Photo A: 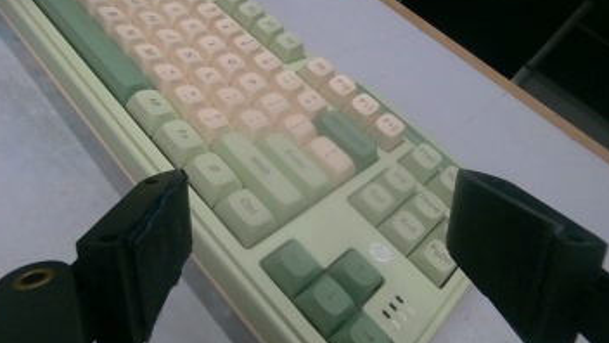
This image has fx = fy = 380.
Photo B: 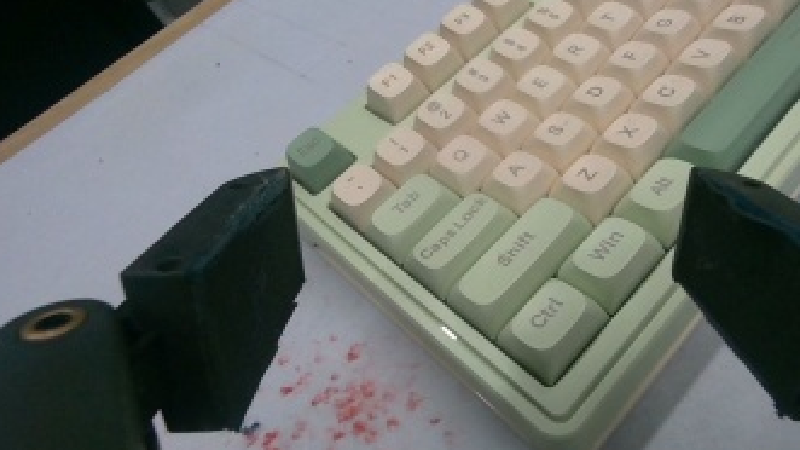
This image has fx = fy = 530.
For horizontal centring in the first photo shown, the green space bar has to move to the right.
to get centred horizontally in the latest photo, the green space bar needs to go left.
